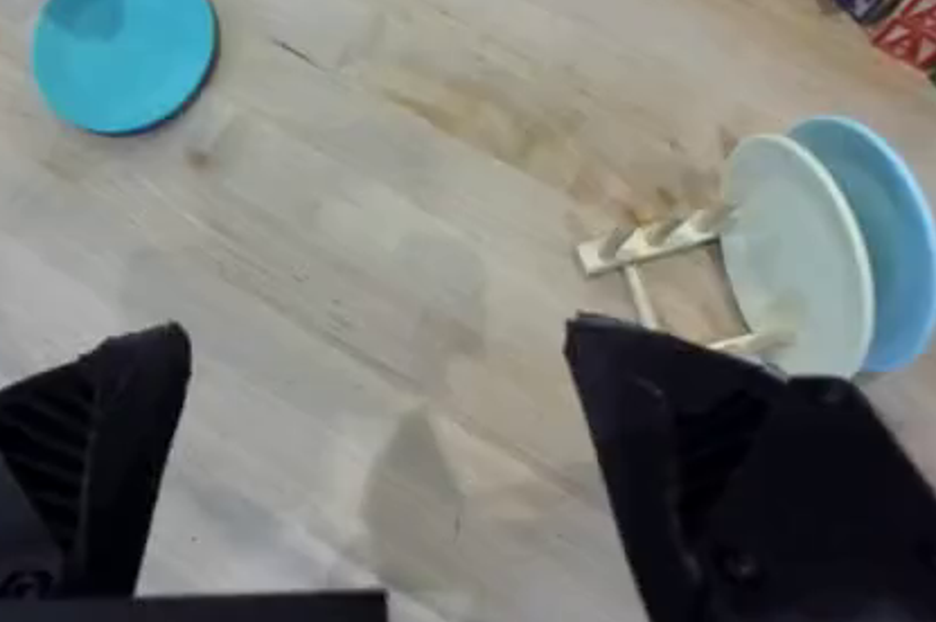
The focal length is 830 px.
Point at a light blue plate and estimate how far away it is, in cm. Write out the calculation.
Pixel: (125, 41)
Edge pixels: (34, 42), (215, 42)
Apparent span = 215 - 34 = 181 px
Real span: about 11.4 cm
Distance from the camera = focal length * real span / apparent span = 830 * 11.4 / 181 = 52.3 cm
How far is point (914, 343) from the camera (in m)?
0.326
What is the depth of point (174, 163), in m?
0.484
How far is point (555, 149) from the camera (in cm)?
45.5
